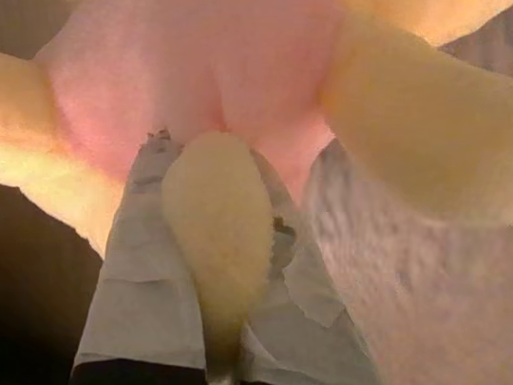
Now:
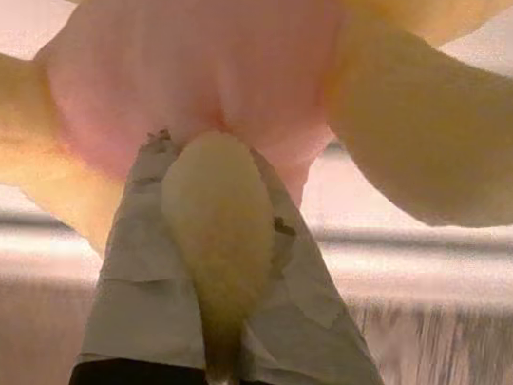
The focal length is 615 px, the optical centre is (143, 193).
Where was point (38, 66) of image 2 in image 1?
moved
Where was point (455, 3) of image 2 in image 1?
moved
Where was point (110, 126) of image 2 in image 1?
moved
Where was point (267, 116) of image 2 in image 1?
moved
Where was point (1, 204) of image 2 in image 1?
out of view
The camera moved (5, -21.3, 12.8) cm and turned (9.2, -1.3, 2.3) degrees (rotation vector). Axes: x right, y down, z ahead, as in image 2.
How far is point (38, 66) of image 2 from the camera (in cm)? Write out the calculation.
Match in image 1: it moved, so can't triangulate
Depth by eye: about 14.5 cm
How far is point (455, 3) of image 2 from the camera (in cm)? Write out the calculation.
Match in image 1: it moved, so can't triangulate
Depth by eye: about 12.4 cm
